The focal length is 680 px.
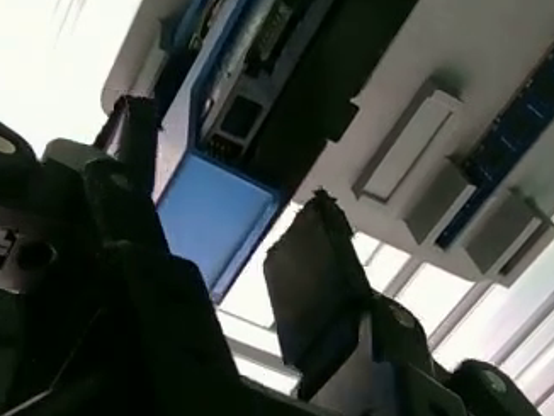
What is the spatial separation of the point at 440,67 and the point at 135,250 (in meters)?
0.223

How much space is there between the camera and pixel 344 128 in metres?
0.135

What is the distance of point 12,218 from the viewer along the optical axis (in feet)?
0.320

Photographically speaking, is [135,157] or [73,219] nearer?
[73,219]

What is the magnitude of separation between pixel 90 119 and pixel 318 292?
184mm

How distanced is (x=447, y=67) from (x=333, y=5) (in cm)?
17.7

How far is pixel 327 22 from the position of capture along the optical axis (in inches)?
4.89

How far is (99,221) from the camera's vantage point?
0.098 metres

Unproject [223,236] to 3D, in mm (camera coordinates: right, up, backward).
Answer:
(-11, -6, -139)

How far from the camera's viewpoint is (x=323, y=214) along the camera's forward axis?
0.151 metres

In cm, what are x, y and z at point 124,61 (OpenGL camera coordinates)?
(-6.3, 6.0, -27.3)

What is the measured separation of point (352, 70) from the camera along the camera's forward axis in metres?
0.129

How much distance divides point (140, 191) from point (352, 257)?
0.049 m

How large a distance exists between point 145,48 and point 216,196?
0.514 ft

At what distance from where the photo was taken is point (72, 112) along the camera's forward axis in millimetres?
285

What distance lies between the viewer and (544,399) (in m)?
0.403

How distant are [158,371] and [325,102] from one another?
7.3 centimetres

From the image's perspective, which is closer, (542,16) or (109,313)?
(109,313)

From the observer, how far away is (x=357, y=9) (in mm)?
124

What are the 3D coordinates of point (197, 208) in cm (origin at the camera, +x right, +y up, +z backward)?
(-1.6, 0.0, -13.5)

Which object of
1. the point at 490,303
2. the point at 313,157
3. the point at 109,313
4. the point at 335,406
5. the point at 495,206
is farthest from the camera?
the point at 490,303

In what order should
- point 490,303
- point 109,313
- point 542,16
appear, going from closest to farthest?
point 109,313 < point 542,16 < point 490,303

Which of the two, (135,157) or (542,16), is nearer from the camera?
(135,157)
